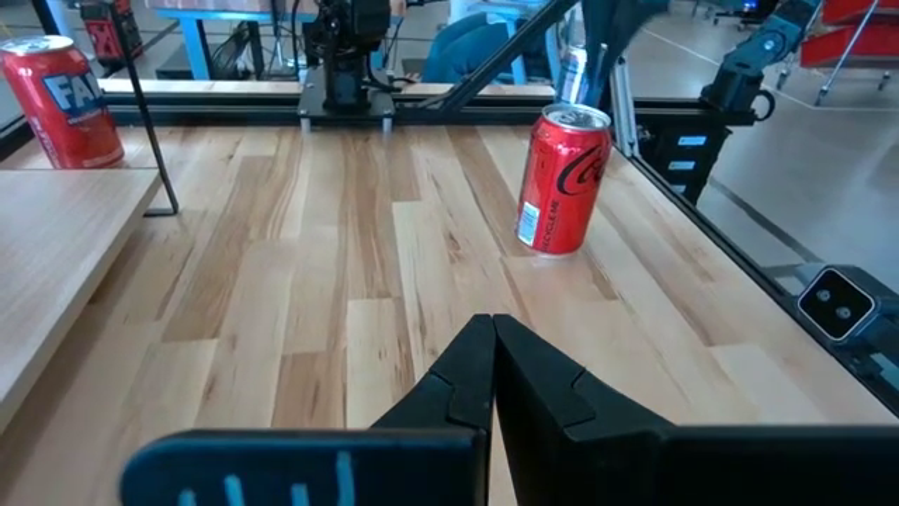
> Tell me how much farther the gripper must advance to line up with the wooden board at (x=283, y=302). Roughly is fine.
Something like 0.22 m.
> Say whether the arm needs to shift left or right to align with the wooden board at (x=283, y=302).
Should be left.
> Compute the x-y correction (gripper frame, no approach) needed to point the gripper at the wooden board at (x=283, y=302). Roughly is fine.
It's 0.14 m left and 0.10 m down in the gripper's frame.
